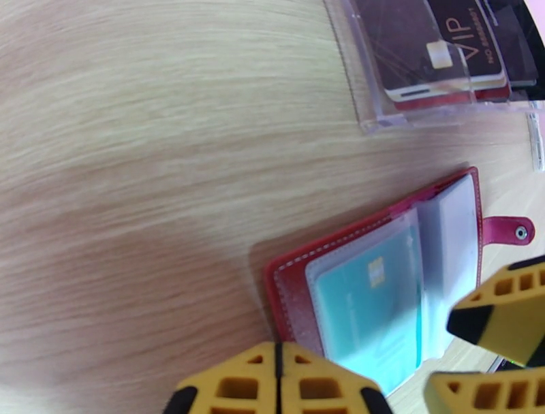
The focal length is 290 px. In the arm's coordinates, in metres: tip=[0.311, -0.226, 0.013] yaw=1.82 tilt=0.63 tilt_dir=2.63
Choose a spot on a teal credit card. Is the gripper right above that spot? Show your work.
Teal credit card: pixel (366, 299)
Where the gripper would land: (272, 344)
Error right in the image ≈ 0.035 m
Error up in the image ≈ 0.014 m
Image right, in the arm's axes = (cos(yaw), sin(yaw)) = (cos(1.82), sin(1.82)) = (-0.247, 0.969)
Image up, in the arm's axes = (-sin(yaw), cos(yaw)) = (-0.969, -0.247)
Move = error right × image right + error up × image up = 0.035 × (-0.247, 0.969) + 0.014 × (-0.969, -0.247) = (-0.022, 0.030) m
Target = tip + move = (0.311, -0.226) + (-0.022, 0.030) = (0.289, -0.196) m
Length of the move = √((-0.022)² + 0.030²) = 0.037 m
Lined up (within 0.02 m)? 0.037 ≥ 0.02, so no
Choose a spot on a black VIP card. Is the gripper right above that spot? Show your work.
Black VIP card: pixel (464, 28)
Where the gripper would land: (272, 344)
Error right in the image ≈ 0.060 m
Error up in the image ≈ 0.124 m
Image right, in the arm's axes = (cos(yaw), sin(yaw)) = (cos(1.82), sin(1.82)) = (-0.247, 0.969)
Image up, in the arm's axes = (-sin(yaw), cos(yaw)) = (-0.969, -0.247)
Move = error right × image right + error up × image up = 0.060 × (-0.247, 0.969) + 0.124 × (-0.969, -0.247) = (-0.135, 0.028) m
Target = tip + move = (0.311, -0.226) + (-0.135, 0.028) = (0.176, -0.198) m
Length of the move = √((-0.135)² + 0.028²) = 0.138 m
Lined up (within 0.02 m)? 0.138 ≥ 0.02, so no
